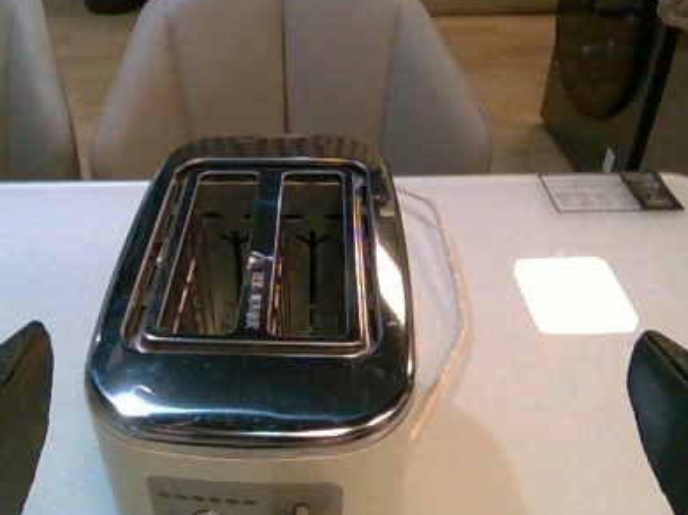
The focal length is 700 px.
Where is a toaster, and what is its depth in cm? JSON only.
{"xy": [252, 361], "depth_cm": 30.7}
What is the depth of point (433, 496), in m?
0.460
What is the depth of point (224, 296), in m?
0.465
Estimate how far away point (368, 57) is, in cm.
92.0
